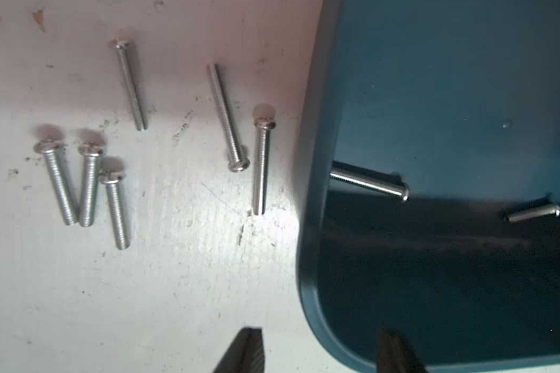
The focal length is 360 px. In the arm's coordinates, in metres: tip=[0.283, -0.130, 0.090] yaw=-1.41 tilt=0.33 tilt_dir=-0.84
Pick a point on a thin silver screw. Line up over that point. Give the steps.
Thin silver screw: at (239, 161)
Where the gripper would land: (299, 297)
Error right in the picture ≈ -0.013 m
Error up in the picture ≈ 0.025 m
Picture right, in the arm's axes = (cos(yaw), sin(yaw)) = (cos(-1.41), sin(-1.41)) = (0.160, -0.987)
Picture up, in the arm's axes = (-sin(yaw), cos(yaw)) = (0.987, 0.160)
Move = error right × picture right + error up × picture up = -0.013 × (0.160, -0.987) + 0.025 × (0.987, 0.160) = (0.023, 0.017) m
New position = tip + move = (0.283, -0.130) + (0.023, 0.017) = (0.306, -0.113) m
Length of the move = √(0.023² + 0.017²) = 0.029 m
Lined up to begin with (within 0.02 m)? 0.029 ≥ 0.02, so no
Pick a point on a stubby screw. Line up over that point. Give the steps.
Stubby screw: at (91, 150)
Where the gripper would land: (299, 297)
Error right in the picture ≈ -0.068 m
Error up in the picture ≈ 0.036 m
Picture right, in the arm's axes = (cos(yaw), sin(yaw)) = (cos(-1.41), sin(-1.41)) = (0.160, -0.987)
Picture up, in the arm's axes = (-sin(yaw), cos(yaw)) = (0.987, 0.160)
Move = error right × picture right + error up × picture up = -0.068 × (0.160, -0.987) + 0.036 × (0.987, 0.160) = (0.025, 0.073) m
New position = tip + move = (0.283, -0.130) + (0.025, 0.073) = (0.308, -0.057) m
Length of the move = √(0.025² + 0.073²) = 0.077 m
Lined up to begin with (within 0.02 m)? 0.077 ≥ 0.02, so no
